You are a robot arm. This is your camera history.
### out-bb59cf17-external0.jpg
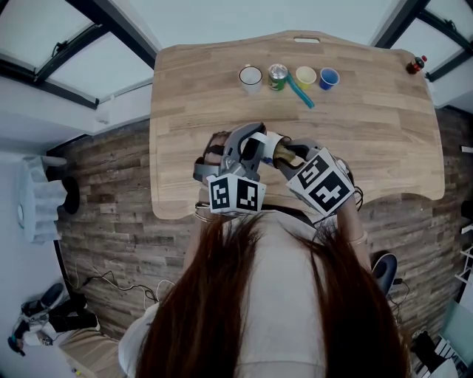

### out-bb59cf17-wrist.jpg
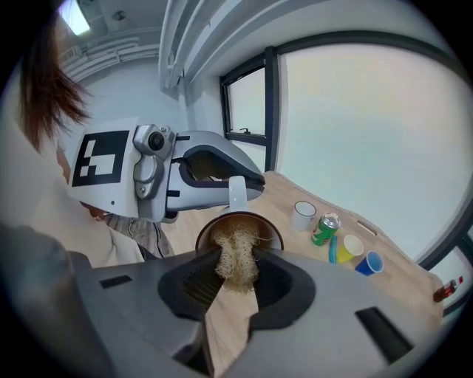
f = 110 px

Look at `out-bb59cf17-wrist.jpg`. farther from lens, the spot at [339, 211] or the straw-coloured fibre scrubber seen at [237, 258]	The spot at [339, 211]
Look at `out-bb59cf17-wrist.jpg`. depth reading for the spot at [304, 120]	728 mm
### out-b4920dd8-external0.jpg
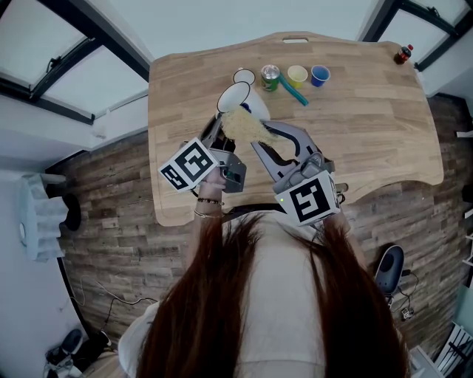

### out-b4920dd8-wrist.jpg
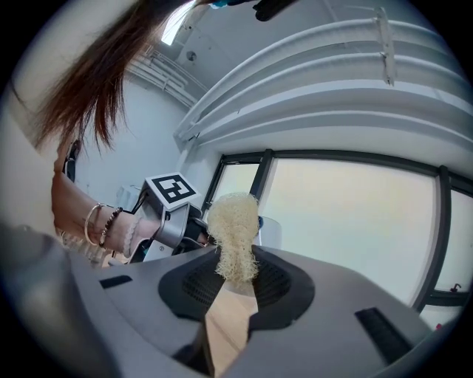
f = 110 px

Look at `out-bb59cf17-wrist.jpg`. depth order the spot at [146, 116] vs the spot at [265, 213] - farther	The spot at [146, 116]
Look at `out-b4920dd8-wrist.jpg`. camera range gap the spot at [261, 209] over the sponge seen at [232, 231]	1038 mm
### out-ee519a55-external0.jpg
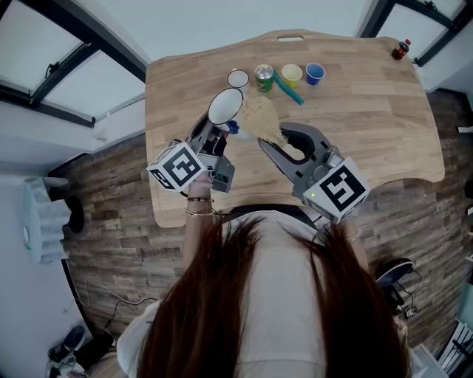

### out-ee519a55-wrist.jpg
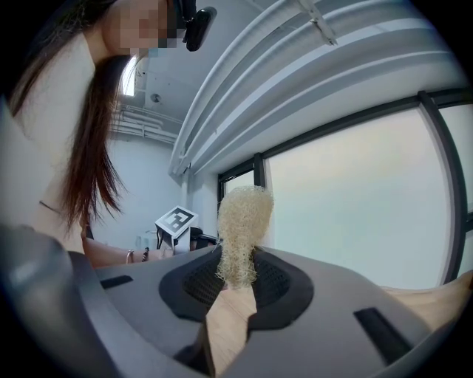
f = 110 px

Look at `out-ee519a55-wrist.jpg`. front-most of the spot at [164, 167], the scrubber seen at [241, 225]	The scrubber seen at [241, 225]
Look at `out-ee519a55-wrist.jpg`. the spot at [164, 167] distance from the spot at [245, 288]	2593 mm
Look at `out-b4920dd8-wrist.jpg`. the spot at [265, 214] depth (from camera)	1086 mm
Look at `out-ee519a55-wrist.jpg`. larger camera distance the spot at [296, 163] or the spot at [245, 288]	The spot at [296, 163]
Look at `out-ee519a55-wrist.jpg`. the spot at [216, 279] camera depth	87 mm
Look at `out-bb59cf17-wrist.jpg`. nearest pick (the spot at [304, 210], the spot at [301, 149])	The spot at [304, 210]
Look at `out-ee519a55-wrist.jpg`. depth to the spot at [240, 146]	1095 mm
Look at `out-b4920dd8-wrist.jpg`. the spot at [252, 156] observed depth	1364 mm
